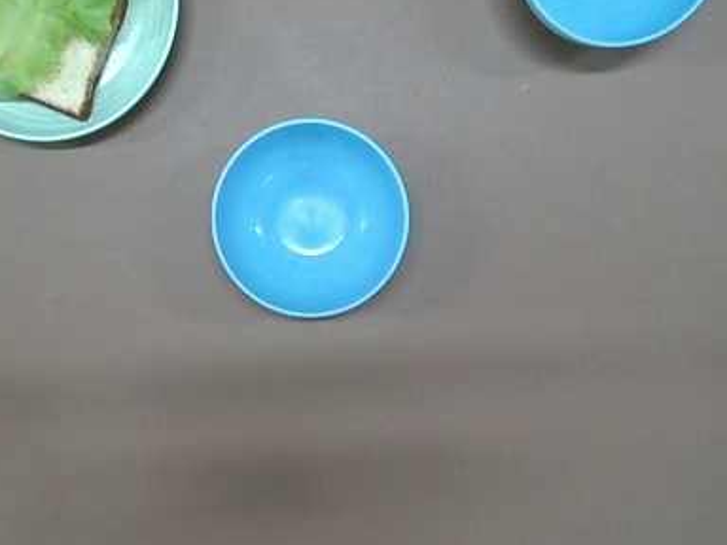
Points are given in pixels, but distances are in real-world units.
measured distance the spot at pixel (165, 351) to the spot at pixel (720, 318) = 425 millimeters.
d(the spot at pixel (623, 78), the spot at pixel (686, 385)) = 236 millimeters.
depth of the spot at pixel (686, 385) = 584 millimeters.
